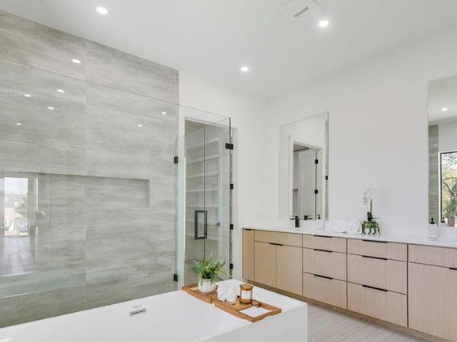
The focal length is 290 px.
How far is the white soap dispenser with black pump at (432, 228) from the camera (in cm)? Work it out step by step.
Opposite edges: (432, 216), (432, 239)
True size ≈ 22.5 cm
Size in the image = 239 − 216 = 23 px
Depth = focal length × true size ÷ size in the image = 290 × 22.5 ÷ 23 = 283.7 cm
